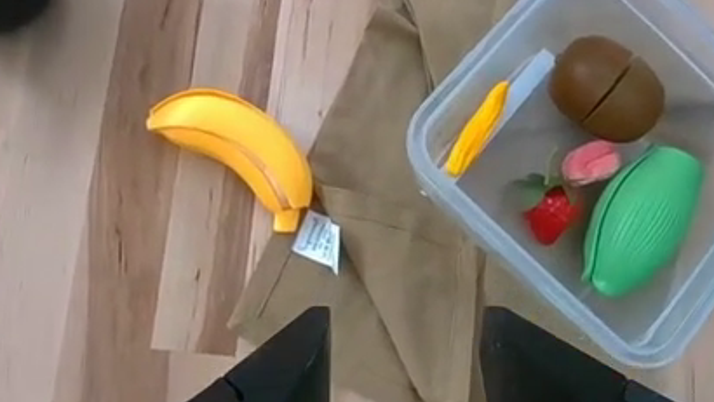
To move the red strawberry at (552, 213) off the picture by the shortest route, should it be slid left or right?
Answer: right
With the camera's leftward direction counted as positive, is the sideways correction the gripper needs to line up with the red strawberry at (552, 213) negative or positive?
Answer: negative
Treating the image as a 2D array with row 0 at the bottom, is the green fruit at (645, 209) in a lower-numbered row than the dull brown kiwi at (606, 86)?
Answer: yes
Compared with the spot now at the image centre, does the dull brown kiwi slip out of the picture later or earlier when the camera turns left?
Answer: earlier
